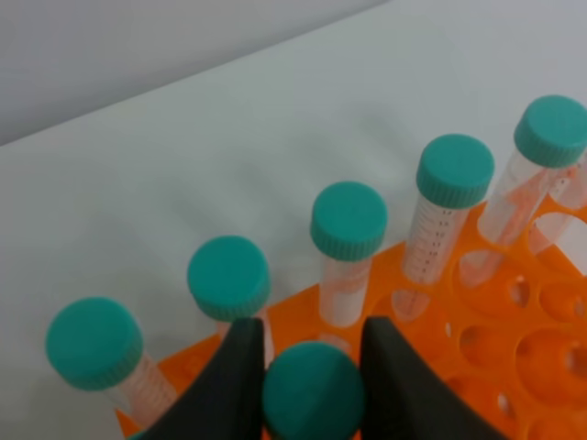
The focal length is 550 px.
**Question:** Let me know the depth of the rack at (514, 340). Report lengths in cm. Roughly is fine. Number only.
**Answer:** 20

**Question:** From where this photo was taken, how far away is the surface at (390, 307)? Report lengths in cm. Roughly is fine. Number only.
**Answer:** 22

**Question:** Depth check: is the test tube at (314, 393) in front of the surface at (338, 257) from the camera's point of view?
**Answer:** Yes.

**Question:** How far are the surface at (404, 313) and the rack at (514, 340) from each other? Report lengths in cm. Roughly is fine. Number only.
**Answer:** 4

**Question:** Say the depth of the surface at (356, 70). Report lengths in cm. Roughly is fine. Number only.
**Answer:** 33

